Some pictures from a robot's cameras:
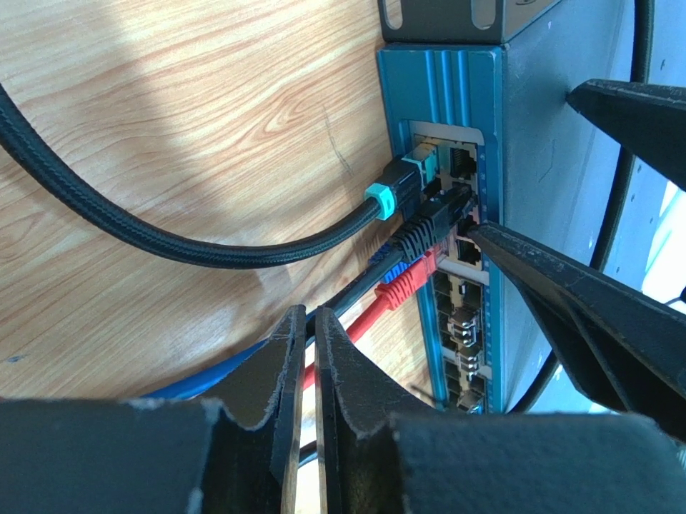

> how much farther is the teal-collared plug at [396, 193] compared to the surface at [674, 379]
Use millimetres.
37 mm
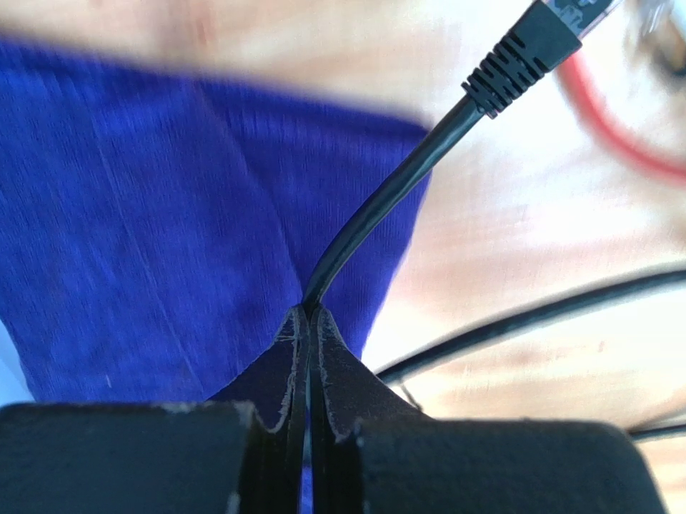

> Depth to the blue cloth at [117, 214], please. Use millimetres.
181 mm
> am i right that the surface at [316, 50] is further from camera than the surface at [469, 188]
Nope
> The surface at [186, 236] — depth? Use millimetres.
189 mm
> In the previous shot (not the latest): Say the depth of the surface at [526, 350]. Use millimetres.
247 mm
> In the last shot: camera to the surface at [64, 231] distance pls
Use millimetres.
185 mm
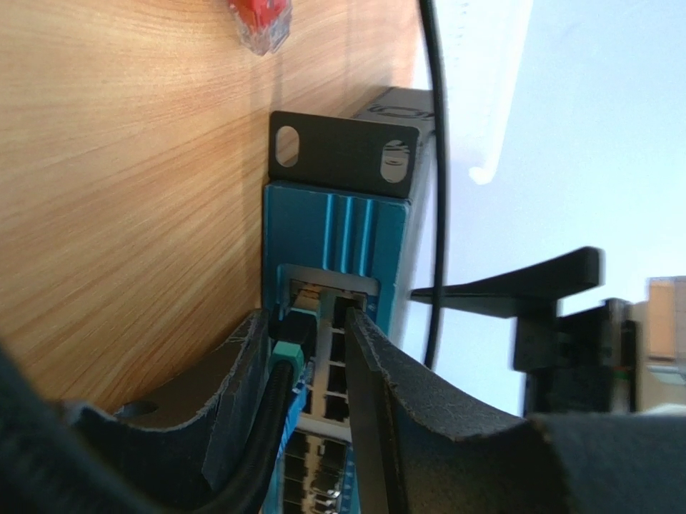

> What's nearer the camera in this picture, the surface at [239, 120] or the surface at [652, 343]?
The surface at [239, 120]
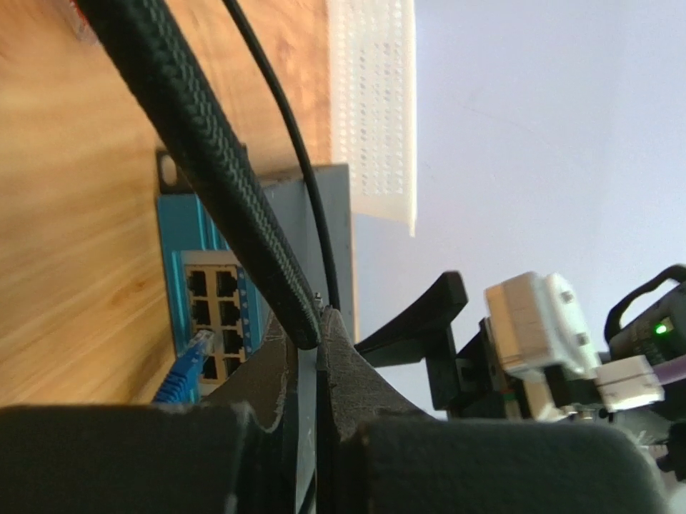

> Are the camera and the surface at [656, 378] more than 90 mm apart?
Yep
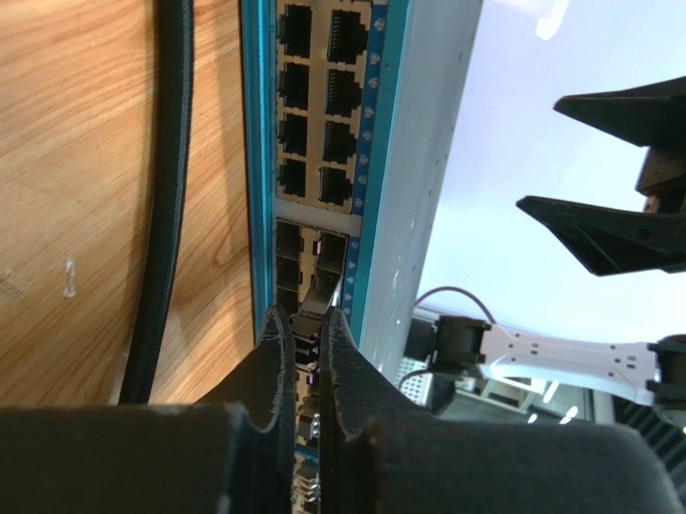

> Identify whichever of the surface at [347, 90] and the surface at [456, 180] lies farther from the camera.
The surface at [456, 180]
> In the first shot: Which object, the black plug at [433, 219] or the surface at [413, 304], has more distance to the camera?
The surface at [413, 304]
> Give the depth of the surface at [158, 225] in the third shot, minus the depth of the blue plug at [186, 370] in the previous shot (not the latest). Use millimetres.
-106 mm
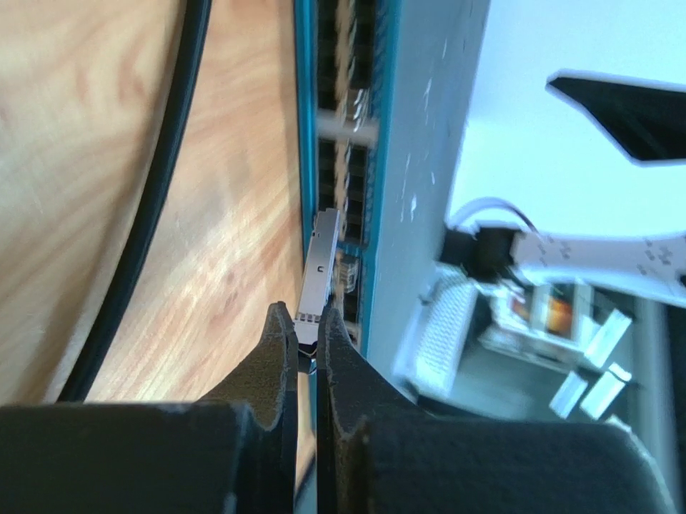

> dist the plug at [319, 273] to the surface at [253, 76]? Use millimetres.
79 mm
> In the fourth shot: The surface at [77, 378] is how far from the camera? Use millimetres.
152 mm
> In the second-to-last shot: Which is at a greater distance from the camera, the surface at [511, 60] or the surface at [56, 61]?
The surface at [511, 60]
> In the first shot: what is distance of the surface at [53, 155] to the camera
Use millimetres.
83 mm
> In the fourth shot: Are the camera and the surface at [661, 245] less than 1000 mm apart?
Yep
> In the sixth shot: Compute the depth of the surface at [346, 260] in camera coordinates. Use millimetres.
256 mm
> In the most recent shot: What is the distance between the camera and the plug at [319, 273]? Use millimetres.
151 mm
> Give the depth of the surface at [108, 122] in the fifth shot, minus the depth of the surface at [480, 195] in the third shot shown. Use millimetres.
-708 mm
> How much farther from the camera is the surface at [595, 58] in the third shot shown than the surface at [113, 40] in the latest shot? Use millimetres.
586 mm
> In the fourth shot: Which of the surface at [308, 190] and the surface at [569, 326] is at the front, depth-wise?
The surface at [569, 326]
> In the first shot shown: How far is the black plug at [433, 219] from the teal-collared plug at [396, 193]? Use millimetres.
16 mm
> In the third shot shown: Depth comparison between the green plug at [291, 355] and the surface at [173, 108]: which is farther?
The green plug at [291, 355]
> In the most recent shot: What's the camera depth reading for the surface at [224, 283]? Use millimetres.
189 mm
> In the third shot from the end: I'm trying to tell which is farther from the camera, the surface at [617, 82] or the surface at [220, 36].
The surface at [617, 82]
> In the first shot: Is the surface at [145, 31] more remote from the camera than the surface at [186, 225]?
Nope
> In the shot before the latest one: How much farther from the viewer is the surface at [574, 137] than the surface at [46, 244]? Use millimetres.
637 mm
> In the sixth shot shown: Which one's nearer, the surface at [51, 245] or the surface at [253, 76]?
The surface at [51, 245]
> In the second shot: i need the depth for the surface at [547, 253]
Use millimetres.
202 mm
